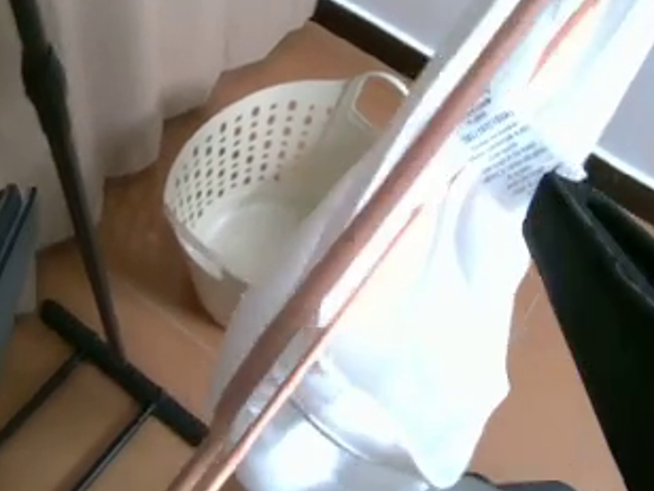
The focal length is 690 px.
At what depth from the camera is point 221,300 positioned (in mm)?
1130

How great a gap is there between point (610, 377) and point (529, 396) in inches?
49.52

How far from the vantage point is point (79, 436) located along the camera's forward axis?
114.8cm

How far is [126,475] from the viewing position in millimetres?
1126

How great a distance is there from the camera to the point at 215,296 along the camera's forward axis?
3.788 feet

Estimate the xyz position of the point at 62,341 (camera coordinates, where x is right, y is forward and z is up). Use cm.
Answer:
(-48.9, 121.7, -17.6)

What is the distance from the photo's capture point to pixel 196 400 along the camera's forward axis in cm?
119.4

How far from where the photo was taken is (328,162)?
1.280 m

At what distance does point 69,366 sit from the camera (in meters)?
1.192

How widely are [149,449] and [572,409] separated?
2.492 ft

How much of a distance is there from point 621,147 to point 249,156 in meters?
0.739

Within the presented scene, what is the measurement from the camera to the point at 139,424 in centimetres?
116.0

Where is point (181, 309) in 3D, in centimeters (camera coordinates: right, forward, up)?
(-27.7, 127.4, -11.9)

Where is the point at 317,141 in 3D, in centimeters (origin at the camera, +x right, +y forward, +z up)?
(-2.2, 126.7, 19.2)

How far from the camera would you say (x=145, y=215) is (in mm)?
1363
